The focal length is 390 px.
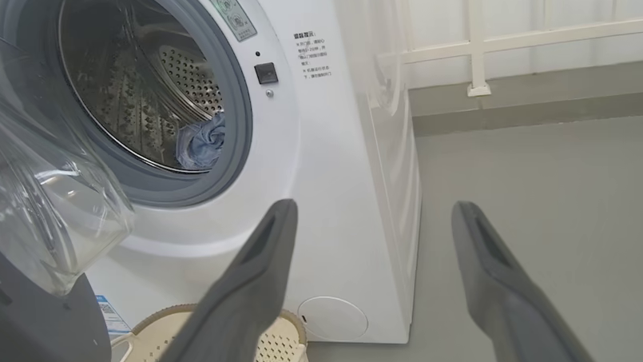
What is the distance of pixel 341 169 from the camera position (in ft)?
1.477

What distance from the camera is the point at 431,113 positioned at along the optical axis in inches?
47.84

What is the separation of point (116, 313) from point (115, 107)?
0.381 meters

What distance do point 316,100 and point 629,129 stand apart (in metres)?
1.006

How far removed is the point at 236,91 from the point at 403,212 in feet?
1.072

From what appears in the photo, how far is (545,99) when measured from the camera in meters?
1.096

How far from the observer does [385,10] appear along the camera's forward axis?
0.608 m

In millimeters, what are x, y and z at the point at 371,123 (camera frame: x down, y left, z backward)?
(-68, -58, -457)

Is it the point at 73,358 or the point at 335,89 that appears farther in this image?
the point at 335,89

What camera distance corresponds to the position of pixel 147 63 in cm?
86.6

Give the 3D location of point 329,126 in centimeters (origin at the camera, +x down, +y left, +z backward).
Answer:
(-5.9, -0.8, -42.4)

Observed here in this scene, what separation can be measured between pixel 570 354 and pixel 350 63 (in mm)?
361

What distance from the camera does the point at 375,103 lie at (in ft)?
1.582

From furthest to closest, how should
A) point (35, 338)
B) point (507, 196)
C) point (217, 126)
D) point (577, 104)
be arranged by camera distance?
point (577, 104), point (507, 196), point (217, 126), point (35, 338)

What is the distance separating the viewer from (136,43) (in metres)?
0.845

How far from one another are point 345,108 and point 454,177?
666 millimetres

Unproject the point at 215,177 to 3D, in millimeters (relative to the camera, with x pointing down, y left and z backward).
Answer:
(-4, 137, -527)

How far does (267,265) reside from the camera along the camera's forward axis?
0.287ft

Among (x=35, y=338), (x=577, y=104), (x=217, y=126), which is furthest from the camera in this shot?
(x=577, y=104)

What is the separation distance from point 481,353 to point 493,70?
1.054 meters

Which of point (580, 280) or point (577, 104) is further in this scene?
point (577, 104)

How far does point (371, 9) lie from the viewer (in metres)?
0.505

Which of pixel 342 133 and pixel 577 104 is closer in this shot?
pixel 342 133
